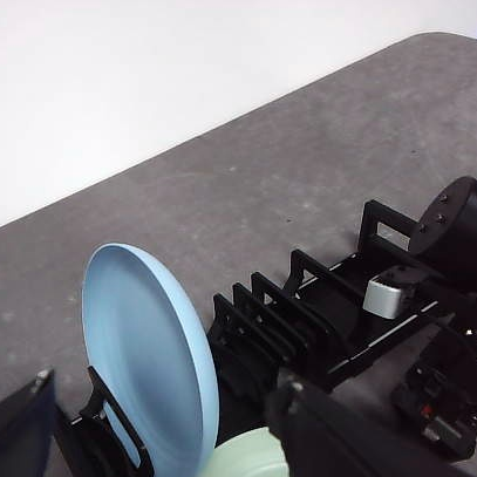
Operator: What is the projected distance from the fingertips to the blue plate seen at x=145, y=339 along the approach direction? Roughly is fine.
Robot: 30 cm
Operator: Tell me which way, left or right, the TCP should go for the blue plate.
Robot: Left
